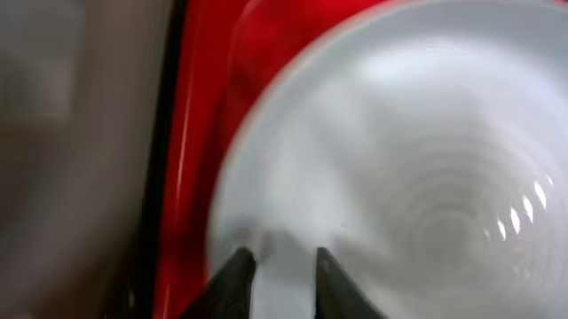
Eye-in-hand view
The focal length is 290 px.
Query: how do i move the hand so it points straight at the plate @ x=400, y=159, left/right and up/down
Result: 49 millimeters right and 20 millimeters up in the gripper's own frame.
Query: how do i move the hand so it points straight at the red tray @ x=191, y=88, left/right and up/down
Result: 33 millimeters left and 50 millimeters up in the gripper's own frame.
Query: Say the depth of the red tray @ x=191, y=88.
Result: Depth: 105 millimeters.
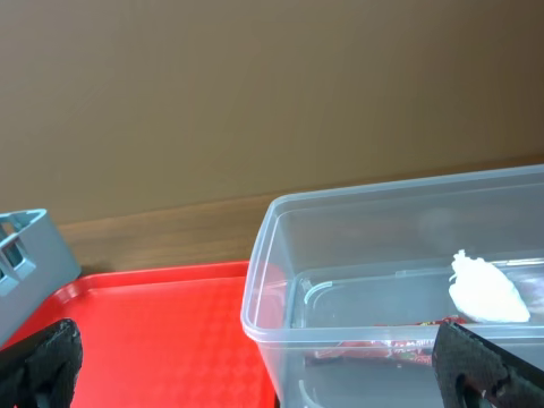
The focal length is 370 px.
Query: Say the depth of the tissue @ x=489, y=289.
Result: Depth: 287 millimeters.
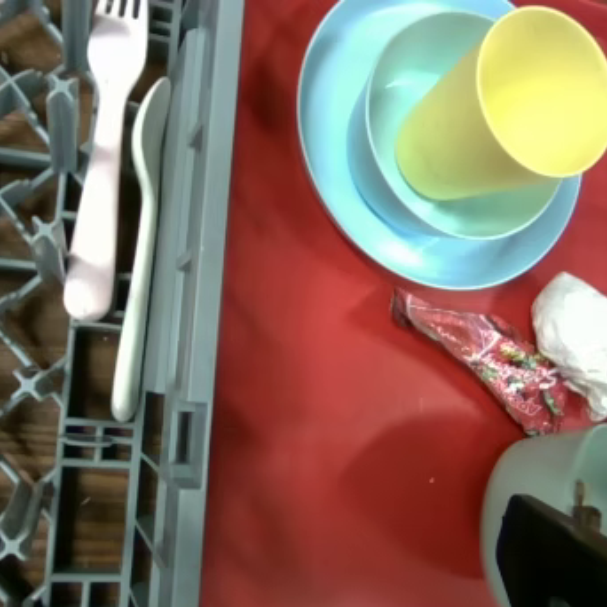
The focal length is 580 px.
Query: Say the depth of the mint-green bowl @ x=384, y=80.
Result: Depth: 303 millimeters.
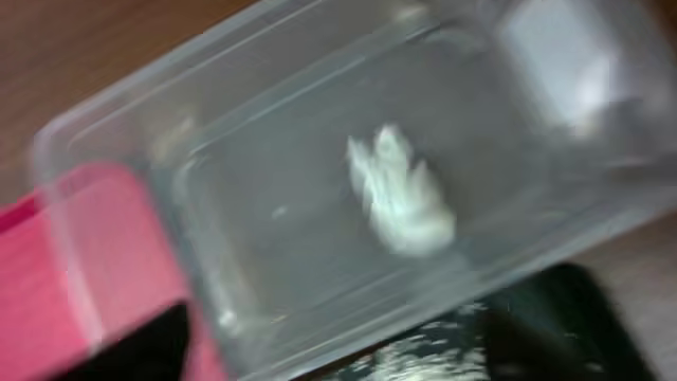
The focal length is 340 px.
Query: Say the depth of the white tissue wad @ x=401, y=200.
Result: Depth: 265 millimeters.
